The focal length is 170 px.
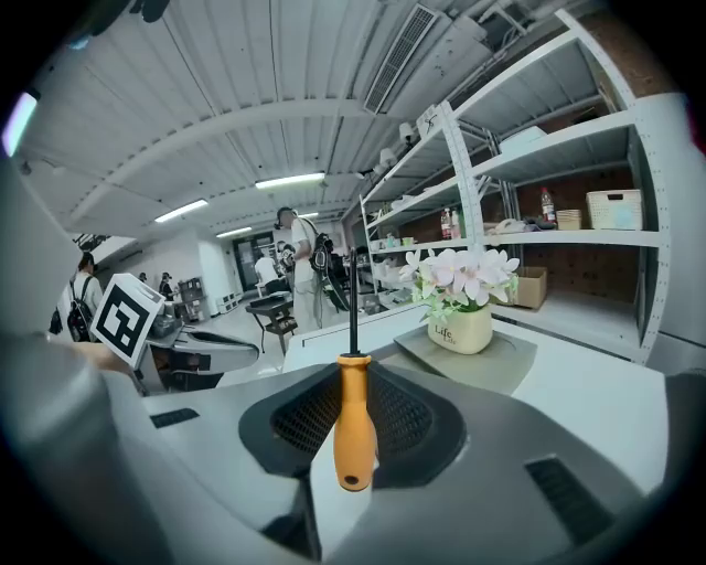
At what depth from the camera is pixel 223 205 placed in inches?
129.75

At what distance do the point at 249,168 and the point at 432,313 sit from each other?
3.514 m

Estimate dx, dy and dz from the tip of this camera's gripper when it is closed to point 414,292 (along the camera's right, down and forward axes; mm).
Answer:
(109, -34, 167)

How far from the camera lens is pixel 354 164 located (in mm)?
3045

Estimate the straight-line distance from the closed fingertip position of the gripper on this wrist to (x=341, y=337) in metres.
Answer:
0.430

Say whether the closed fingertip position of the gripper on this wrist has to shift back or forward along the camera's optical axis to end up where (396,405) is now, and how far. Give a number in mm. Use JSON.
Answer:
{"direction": "back", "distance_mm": 36}

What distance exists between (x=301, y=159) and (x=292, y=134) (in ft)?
2.291

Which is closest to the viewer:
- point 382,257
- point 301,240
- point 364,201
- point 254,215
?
point 301,240

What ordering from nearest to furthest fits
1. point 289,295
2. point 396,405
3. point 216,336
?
1. point 396,405
2. point 216,336
3. point 289,295

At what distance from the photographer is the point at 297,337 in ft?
1.839

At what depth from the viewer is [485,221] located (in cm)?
131.6

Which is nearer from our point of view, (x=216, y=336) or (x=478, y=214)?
(x=216, y=336)

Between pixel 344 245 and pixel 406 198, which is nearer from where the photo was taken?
pixel 406 198

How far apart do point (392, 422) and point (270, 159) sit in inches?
133.88

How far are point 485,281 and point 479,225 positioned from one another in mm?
937

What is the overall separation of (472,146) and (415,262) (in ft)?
5.612

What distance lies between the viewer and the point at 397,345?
0.368 metres

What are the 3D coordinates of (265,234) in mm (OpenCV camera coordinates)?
(-2768, -1477, 4724)

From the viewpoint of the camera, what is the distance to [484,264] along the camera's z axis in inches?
8.43

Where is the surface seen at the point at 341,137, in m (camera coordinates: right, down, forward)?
(-0.202, -2.242, 2.106)

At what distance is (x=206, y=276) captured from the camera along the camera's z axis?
400.6 cm

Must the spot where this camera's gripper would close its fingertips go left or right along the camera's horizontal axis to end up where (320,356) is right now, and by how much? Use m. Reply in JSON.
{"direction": "left", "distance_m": 0.084}

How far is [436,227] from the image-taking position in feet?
6.575

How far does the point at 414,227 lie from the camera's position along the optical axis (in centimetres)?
245.9

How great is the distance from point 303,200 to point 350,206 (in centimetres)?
139.7

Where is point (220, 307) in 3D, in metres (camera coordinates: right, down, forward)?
(-4.149, 0.783, 4.313)

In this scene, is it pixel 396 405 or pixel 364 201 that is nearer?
pixel 396 405
